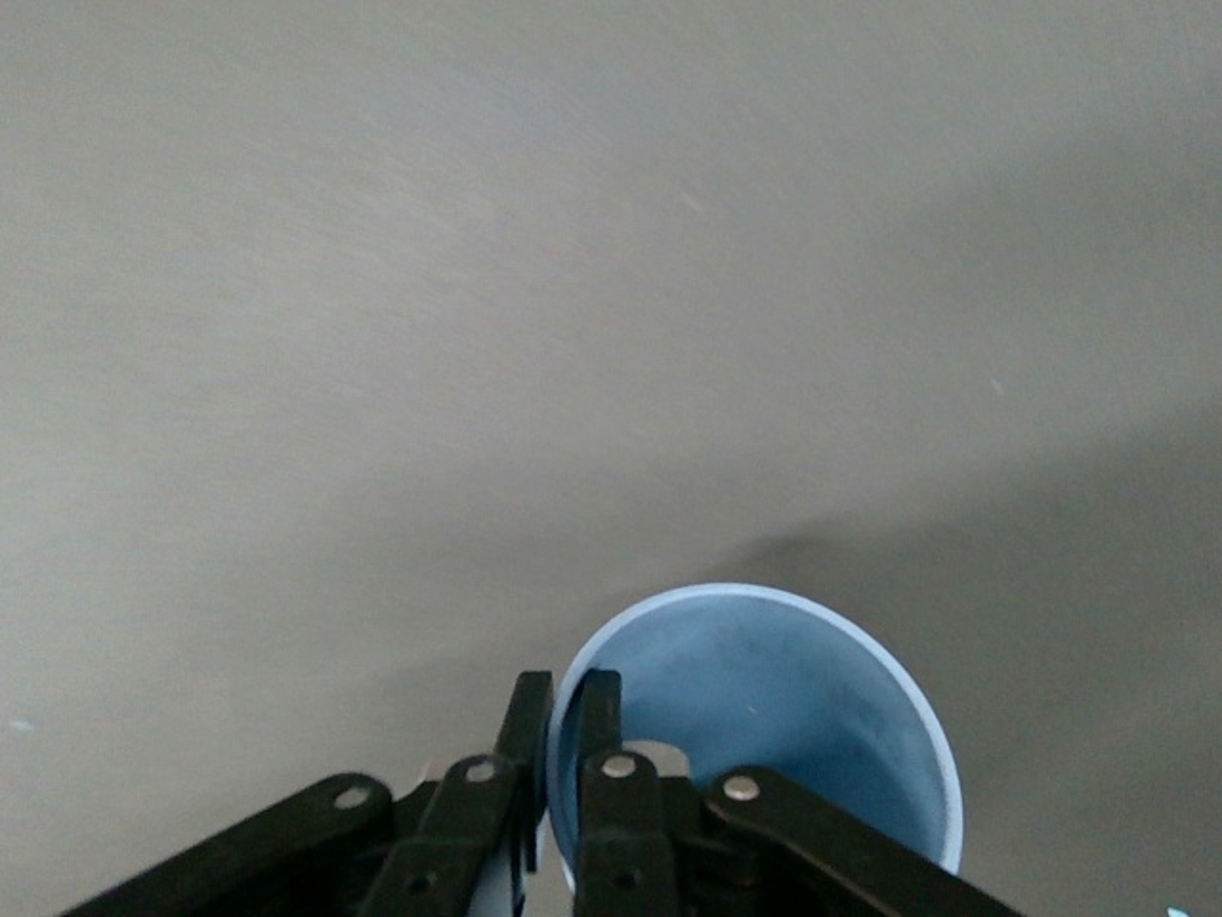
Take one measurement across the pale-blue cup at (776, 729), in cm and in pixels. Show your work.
Real span ≈ 7.6 cm
Opposite edges: (549, 739), (940, 723)
Span in pixels = √((940 − 549)² + (739 − 723)²) = 391 px
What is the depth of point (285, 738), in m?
0.271
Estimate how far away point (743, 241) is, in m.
0.180
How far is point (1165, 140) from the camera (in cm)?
15.5
